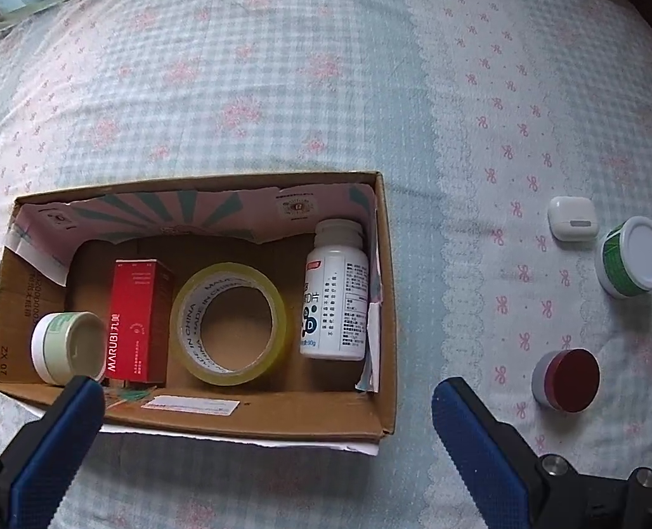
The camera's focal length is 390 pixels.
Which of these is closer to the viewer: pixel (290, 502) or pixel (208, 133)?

pixel (290, 502)

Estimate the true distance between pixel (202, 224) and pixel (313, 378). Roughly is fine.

157 millimetres

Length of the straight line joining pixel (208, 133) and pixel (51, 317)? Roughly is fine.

240 millimetres

